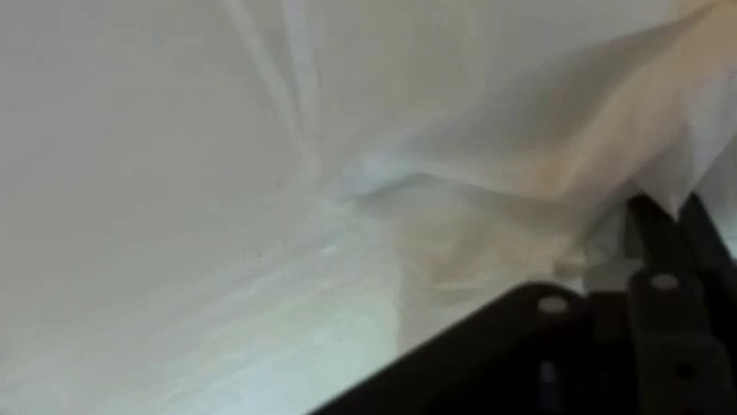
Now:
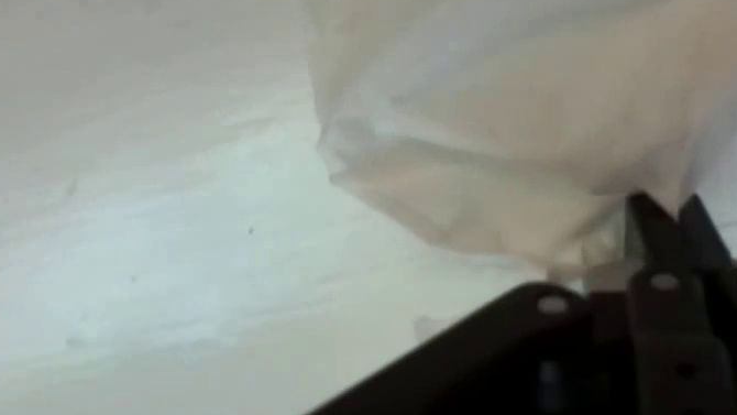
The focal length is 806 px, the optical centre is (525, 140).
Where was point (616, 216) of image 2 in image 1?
moved
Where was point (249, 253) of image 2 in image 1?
out of view
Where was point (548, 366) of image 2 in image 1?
on the gripper
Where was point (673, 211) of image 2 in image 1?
on the gripper
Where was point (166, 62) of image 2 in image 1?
[498, 240]
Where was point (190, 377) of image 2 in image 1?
out of view
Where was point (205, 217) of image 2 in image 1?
hidden
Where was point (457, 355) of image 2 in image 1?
on the gripper
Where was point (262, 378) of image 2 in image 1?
out of view
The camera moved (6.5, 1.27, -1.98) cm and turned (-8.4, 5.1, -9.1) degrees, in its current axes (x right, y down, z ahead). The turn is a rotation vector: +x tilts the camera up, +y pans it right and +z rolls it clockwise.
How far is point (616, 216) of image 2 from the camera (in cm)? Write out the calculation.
In image 1: it moved, so can't triangulate
Estimated depth ≈ 16.9 cm
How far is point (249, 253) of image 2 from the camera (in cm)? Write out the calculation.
In image 1: out of view, so can't triangulate
Estimated depth ≈ 22.5 cm
